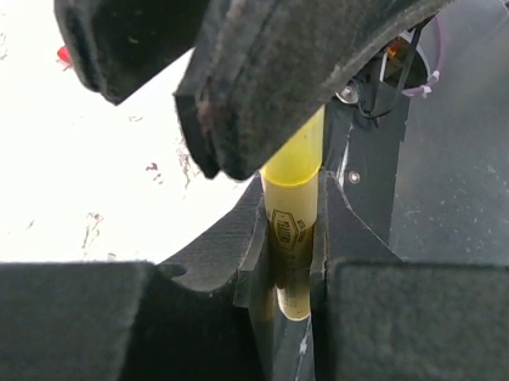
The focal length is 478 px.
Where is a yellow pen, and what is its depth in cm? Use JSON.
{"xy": [291, 210], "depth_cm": 9.8}
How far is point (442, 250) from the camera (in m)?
0.47
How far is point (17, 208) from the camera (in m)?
0.32
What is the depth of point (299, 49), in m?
0.04
